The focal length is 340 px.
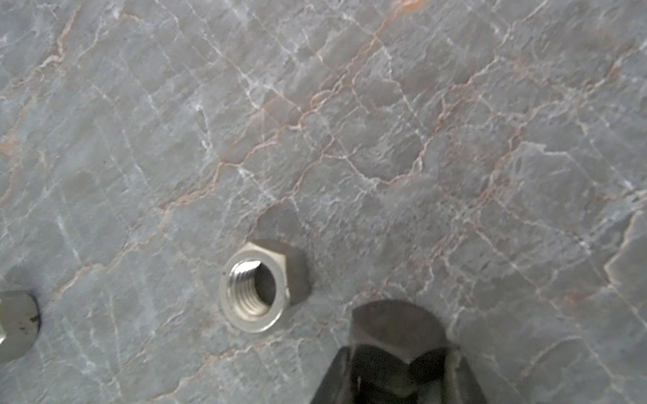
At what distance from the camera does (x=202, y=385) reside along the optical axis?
13.5 centimetres

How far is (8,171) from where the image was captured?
0.186m

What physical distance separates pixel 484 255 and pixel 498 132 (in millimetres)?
34

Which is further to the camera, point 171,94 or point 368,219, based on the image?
point 171,94

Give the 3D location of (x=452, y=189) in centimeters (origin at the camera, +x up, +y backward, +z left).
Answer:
(0.3, -9.6, -3.8)

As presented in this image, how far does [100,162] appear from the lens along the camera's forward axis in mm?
161

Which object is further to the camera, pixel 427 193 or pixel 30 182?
pixel 30 182

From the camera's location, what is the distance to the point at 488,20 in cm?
9.1

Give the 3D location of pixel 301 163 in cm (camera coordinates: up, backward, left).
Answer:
(1.3, -11.9, 0.6)

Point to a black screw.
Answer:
(394, 326)

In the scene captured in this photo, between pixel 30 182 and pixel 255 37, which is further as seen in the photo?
pixel 30 182

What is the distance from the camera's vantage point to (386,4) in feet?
0.346

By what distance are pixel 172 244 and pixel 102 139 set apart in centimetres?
5.5

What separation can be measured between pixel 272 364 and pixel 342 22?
109 mm

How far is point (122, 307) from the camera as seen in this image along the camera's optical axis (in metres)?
0.153

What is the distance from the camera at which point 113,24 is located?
161 millimetres

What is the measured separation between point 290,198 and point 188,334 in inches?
2.35

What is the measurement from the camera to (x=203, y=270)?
136mm
